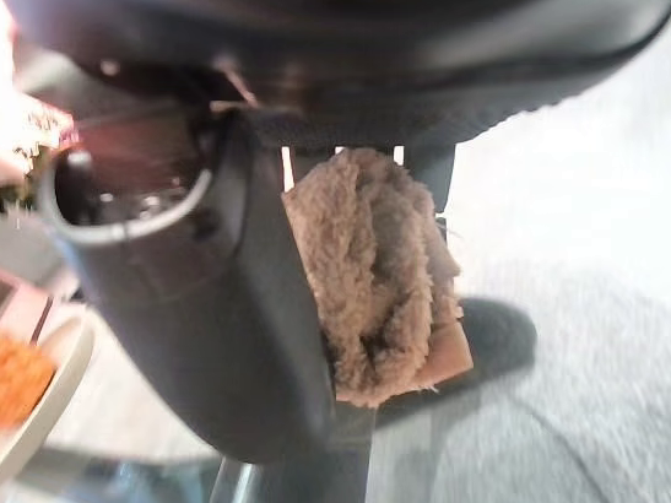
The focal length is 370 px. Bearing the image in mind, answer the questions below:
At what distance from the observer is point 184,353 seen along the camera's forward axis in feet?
0.23

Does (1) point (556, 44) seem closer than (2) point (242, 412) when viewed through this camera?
Yes

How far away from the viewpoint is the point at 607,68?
0.06 meters

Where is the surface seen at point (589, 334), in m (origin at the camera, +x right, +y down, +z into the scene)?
(0.277, 0.090, 0.405)

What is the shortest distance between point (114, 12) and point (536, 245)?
54.1cm

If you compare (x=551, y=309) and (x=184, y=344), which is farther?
(x=551, y=309)

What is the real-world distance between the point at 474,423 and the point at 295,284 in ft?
1.35

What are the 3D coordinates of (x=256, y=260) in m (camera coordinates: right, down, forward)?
(-0.014, 0.002, 0.067)

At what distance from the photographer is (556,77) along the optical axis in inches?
2.23

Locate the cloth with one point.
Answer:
[373, 275]

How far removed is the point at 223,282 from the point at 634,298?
48.1 cm

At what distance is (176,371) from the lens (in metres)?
0.07

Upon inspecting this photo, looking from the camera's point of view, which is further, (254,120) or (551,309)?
(551,309)

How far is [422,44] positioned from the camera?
0.166 ft

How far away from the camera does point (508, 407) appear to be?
1.328 ft

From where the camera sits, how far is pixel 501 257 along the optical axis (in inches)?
20.15

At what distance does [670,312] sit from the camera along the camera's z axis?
374 mm

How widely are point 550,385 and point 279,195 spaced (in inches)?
17.01
